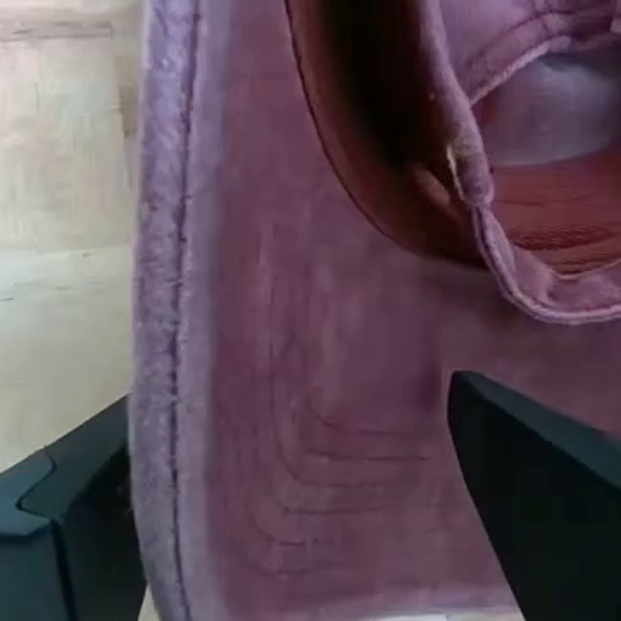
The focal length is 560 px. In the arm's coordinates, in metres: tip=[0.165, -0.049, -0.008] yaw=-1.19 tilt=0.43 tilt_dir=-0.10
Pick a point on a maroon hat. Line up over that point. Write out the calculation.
Maroon hat: at (457, 178)
Spot straight below the gripper: (326, 404)
Offset right in the image: about 0.013 m
Offset up in the image: about 0.039 m
Image right, in the arm's axes = (cos(yaw), sin(yaw)) = (cos(-1.19), sin(-1.19)) = (0.372, -0.928)
Image up, in the arm's axes = (-sin(yaw), cos(yaw)) = (0.928, 0.372)
Move = offset right * image right + offset up * image up = 0.013 * (0.372, -0.928) + 0.039 * (0.928, 0.372) = (0.041, 0.002) m
Target = tip + move = (0.165, -0.049) + (0.041, 0.002) = (0.206, -0.047) m
Distance to move = sqrt(0.041^2 + 0.002^2) = 0.041 m
Already lined up (within 0.02 m)? 0.041 >= 0.02, so no
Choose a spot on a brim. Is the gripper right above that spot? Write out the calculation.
Brim: at (313, 328)
Spot straight below the gripper: (326, 404)
Offset right in the image: about -0.006 m
Offset up in the image: about 0.014 m
Image right, in the arm's axes = (cos(yaw), sin(yaw)) = (cos(-1.19), sin(-1.19)) = (0.372, -0.928)
Image up, in the arm's axes = (-sin(yaw), cos(yaw)) = (0.928, 0.372)
Move = offset right * image right + offset up * image up = -0.006 * (0.372, -0.928) + 0.014 * (0.928, 0.372) = (0.011, 0.011) m
Target = tip + move = (0.165, -0.049) + (0.011, 0.011) = (0.176, -0.038) m
Distance to move = sqrt(0.011^2 + 0.011^2) = 0.016 m
Lined up (within 0.02 m)? 0.016 < 0.02, so yes
